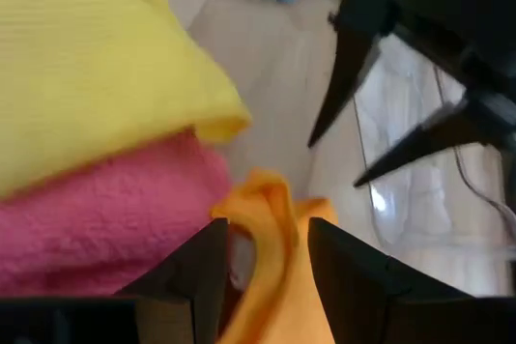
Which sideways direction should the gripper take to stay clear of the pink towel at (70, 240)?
Right
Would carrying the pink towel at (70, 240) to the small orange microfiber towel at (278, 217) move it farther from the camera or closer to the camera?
Farther
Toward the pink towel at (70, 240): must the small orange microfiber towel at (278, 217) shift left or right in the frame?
Left
